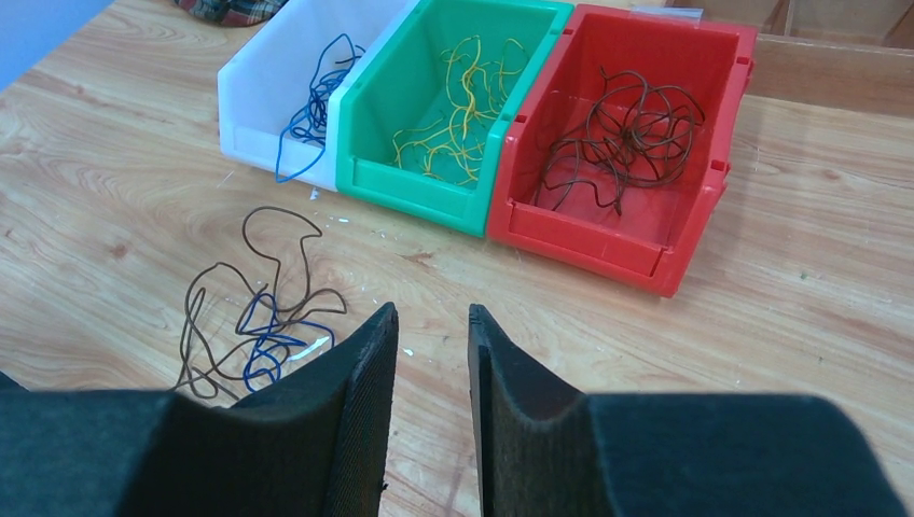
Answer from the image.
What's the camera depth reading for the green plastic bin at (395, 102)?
36.3 centimetres

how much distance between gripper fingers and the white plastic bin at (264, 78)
33.5 centimetres

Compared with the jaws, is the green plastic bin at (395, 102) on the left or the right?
Left

